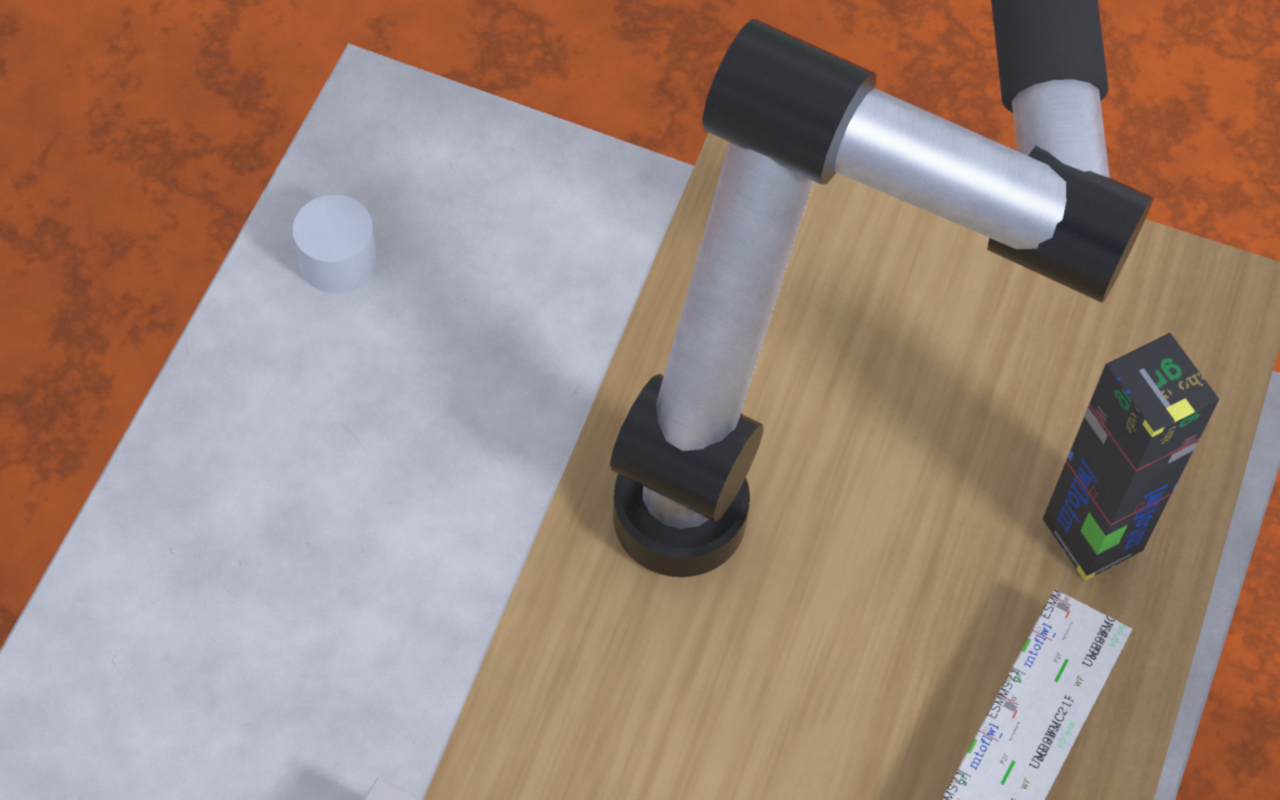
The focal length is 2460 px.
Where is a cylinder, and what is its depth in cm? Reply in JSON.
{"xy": [334, 243], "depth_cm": 146.2}
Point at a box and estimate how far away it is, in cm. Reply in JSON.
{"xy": [1128, 455], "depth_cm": 128.7}
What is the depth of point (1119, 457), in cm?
129.8
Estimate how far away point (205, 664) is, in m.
1.372
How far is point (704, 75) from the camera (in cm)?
265.5
